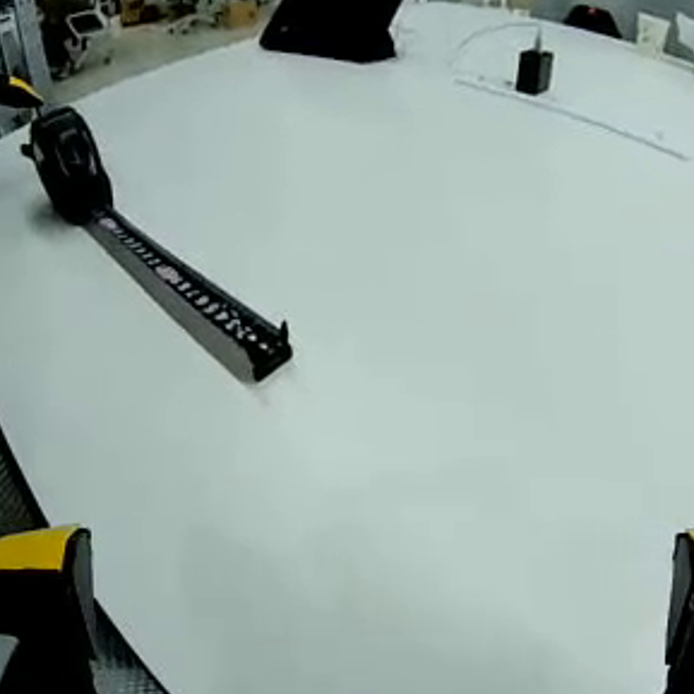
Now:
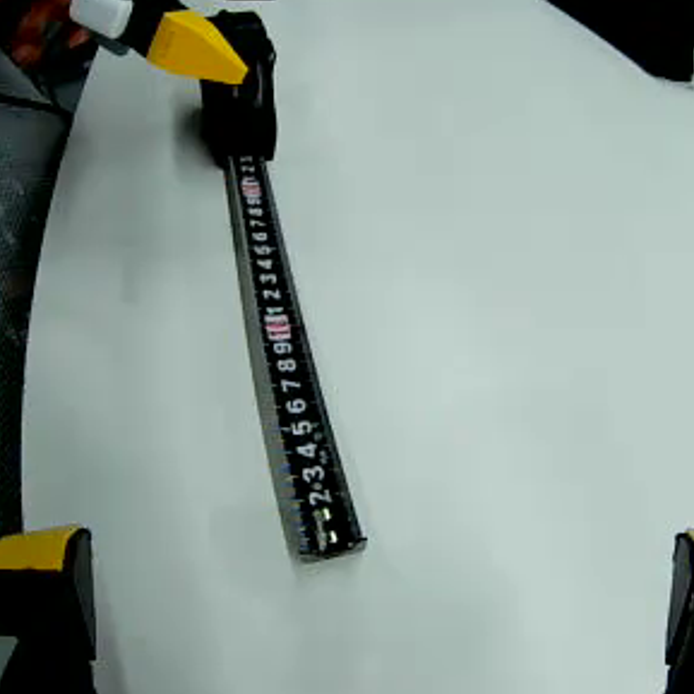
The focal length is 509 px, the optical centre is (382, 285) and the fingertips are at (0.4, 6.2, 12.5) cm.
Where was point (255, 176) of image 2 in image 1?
[109, 216]
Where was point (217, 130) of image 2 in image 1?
[67, 200]
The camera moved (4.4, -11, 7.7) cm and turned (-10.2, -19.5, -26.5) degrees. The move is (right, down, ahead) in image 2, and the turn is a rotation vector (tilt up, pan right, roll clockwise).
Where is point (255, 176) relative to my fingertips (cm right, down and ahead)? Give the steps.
In image 1: (109, 216)
Lens distortion: too large to triangulate
Depth by eye ≈ 29.0 cm
Right of the camera ≈ -7.5 cm
Down from the camera ≈ -6.4 cm
From the fingertips = (right, down, depth) - fingertips = (-7.5, -6.4, 29.0) - (0.4, 6.2, 12.5) = (-7.9, -12.6, 16.5) cm
Would the fingertips close on that exact spot? no
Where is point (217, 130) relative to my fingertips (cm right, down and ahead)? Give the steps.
In image 1: (67, 200)
Lens distortion: too large to triangulate
Depth by eye ≈ 29.8 cm
Right of the camera ≈ -10.4 cm
Down from the camera ≈ -9.7 cm
From the fingertips = (right, down, depth) - fingertips = (-10.4, -9.7, 29.8) - (0.4, 6.2, 12.5) = (-10.8, -15.9, 17.3) cm
Would the fingertips close on that exact spot? no
